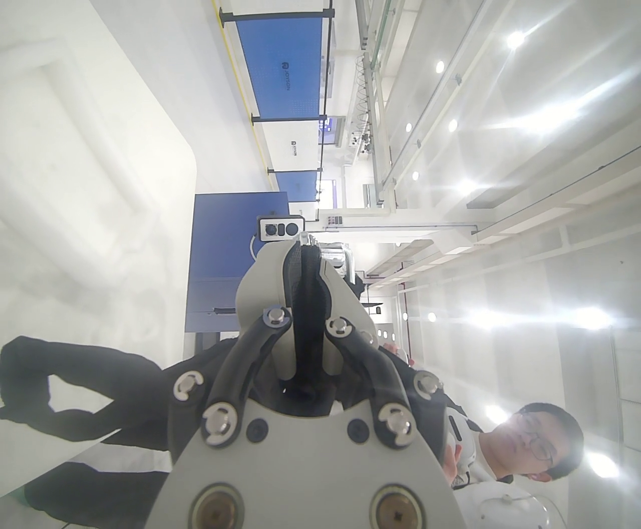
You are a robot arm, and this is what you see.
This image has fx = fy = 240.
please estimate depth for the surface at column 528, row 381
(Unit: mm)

4037 millimeters

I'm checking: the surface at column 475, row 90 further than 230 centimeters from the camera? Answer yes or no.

Yes

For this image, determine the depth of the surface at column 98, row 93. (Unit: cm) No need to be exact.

31 centimeters

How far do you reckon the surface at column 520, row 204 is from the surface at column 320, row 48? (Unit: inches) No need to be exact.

165 inches

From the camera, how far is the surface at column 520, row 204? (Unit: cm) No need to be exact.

413 centimeters

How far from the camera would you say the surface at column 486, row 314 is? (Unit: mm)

5004 millimeters

